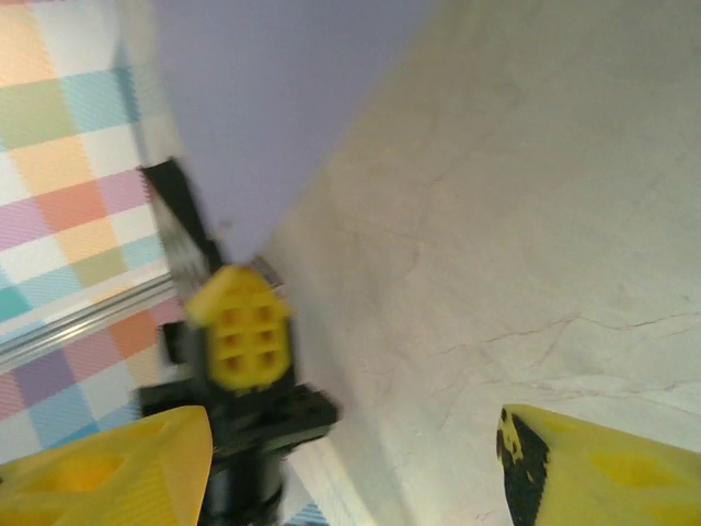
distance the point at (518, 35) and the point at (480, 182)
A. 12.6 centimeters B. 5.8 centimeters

B

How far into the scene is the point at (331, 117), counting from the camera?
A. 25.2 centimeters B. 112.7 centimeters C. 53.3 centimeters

A

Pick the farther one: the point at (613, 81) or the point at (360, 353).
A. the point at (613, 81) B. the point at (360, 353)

B

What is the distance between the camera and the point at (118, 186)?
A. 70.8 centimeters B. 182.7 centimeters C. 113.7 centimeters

A

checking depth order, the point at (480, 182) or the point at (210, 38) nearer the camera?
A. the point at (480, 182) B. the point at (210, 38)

A

